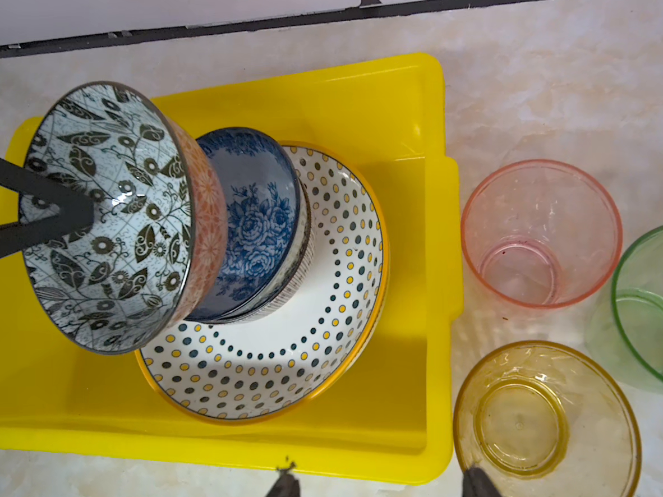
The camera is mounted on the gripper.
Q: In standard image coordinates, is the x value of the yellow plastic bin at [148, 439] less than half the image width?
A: Yes
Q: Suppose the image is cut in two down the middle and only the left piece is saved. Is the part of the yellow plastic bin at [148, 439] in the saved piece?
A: Yes
